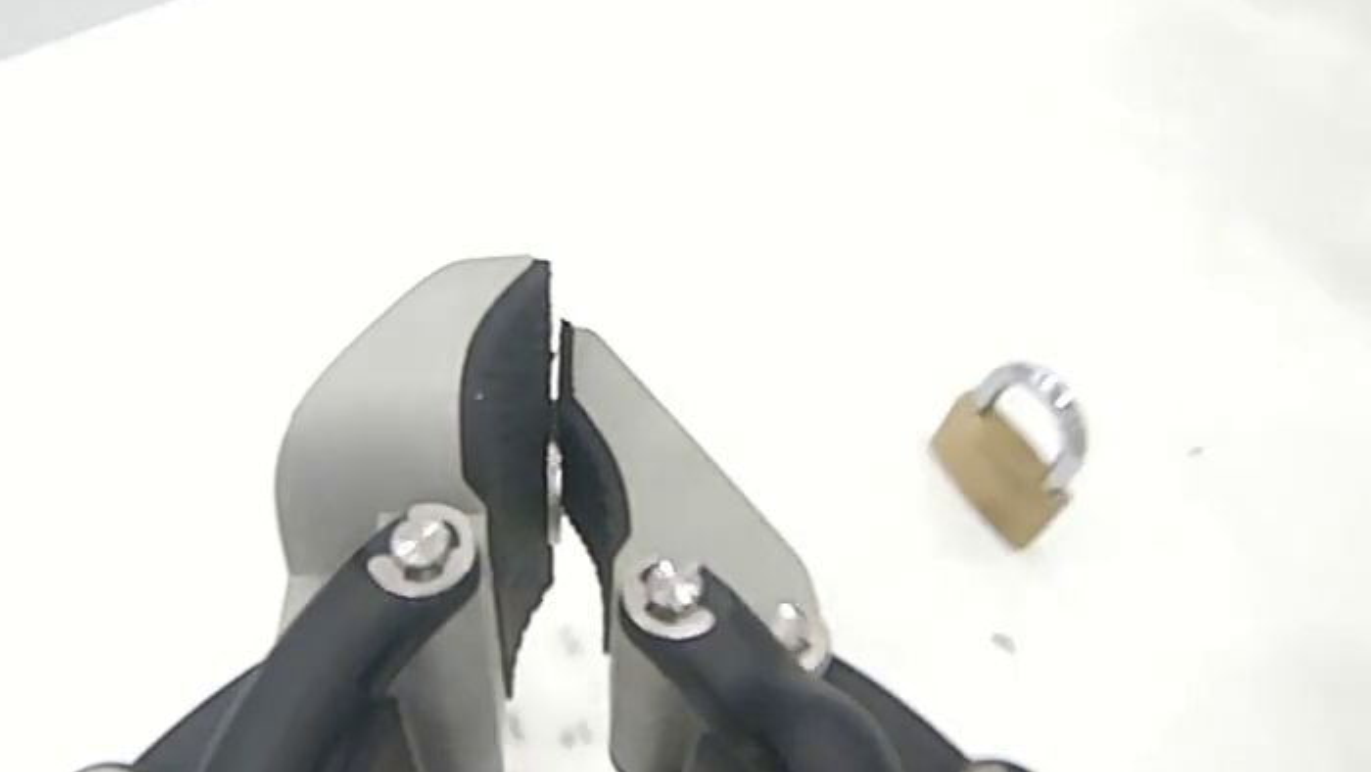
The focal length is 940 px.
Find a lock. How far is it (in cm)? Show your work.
Position in the image: (1009, 463)
Edges: (973, 387), (1064, 505)
Size in pixels = √((1064 - 973)² + (505 - 387)²) = 149 px
Physical size ≈ 4.3 cm
Depth = focal length × physical size / size in pixels = 940 × 4.3 / 149 = 27.1 cm
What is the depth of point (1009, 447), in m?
0.28
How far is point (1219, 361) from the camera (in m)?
0.34
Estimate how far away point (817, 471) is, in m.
0.31
